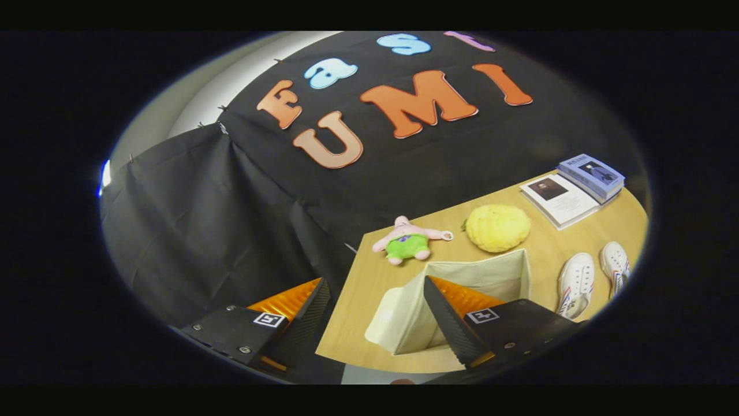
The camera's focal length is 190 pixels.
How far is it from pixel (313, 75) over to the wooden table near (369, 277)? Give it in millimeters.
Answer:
770 mm
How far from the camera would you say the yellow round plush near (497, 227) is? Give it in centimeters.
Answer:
30.9 cm
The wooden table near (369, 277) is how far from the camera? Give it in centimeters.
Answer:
57.3 cm
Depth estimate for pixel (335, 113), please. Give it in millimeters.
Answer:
636 mm
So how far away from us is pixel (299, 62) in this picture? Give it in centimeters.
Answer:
52.6 cm
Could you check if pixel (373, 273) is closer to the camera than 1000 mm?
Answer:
yes
